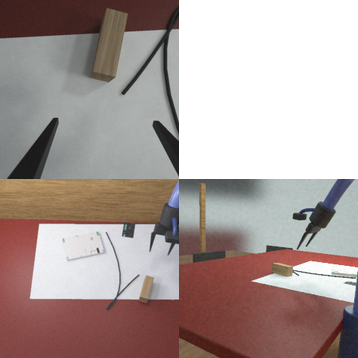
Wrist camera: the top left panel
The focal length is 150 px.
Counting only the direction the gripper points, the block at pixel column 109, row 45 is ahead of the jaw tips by 130 millimeters.
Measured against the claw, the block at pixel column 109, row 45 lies right.
